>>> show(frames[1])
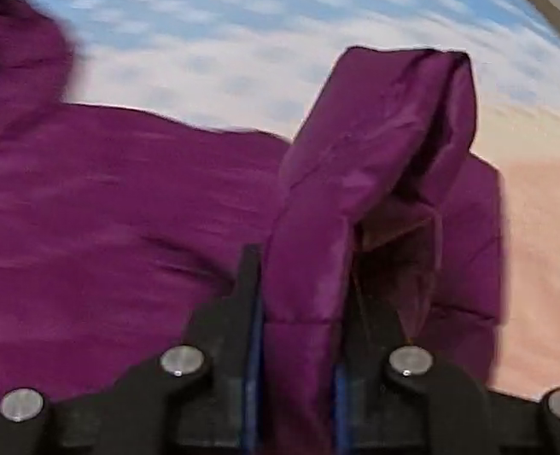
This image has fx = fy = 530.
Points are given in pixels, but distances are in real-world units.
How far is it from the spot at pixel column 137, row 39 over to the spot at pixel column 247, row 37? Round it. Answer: It comes to 0.12m.
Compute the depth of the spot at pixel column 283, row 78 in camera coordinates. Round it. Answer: Roughly 0.46m from the viewpoint.
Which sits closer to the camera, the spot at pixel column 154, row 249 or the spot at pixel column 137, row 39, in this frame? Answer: That would be the spot at pixel column 154, row 249.
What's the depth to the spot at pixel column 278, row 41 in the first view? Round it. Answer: It's about 0.50m away.
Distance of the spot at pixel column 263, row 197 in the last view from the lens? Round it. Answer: Roughly 0.33m from the viewpoint.
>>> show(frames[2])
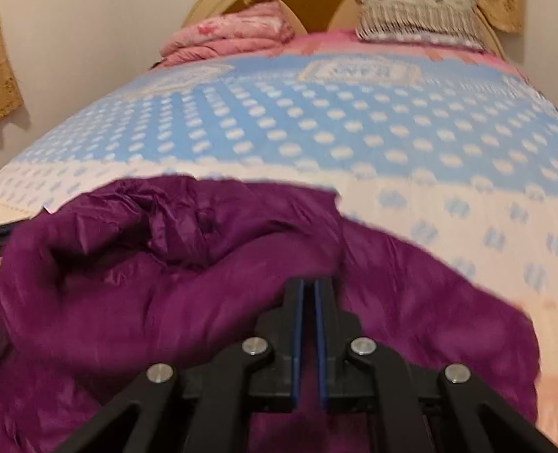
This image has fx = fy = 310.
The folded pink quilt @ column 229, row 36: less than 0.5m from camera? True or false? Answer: False
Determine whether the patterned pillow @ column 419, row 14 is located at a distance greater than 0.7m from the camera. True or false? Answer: True
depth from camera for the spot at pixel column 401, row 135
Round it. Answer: 0.41m, roughly.
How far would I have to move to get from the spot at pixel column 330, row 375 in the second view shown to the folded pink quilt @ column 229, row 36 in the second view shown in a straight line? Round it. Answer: Looks like 1.37m.
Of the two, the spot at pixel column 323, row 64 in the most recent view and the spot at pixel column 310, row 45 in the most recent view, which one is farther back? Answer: The spot at pixel column 310, row 45 in the most recent view is more distant.
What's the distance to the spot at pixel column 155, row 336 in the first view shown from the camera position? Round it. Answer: It's 0.27m away.
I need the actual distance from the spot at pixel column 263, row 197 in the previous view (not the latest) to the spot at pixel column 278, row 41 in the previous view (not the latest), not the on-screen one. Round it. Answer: Roughly 0.24m.
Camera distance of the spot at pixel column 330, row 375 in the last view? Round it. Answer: The camera is 0.07m from the spot at pixel column 330, row 375 in the last view.
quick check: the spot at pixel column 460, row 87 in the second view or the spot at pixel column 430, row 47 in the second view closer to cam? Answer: Closer: the spot at pixel column 460, row 87 in the second view
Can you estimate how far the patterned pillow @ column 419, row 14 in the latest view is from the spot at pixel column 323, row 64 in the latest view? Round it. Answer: Just about 0.67m.
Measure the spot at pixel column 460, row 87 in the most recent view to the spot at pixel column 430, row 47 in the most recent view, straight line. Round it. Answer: Around 0.58m, point to point.
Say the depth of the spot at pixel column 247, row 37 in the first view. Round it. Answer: Maybe 0.50m.
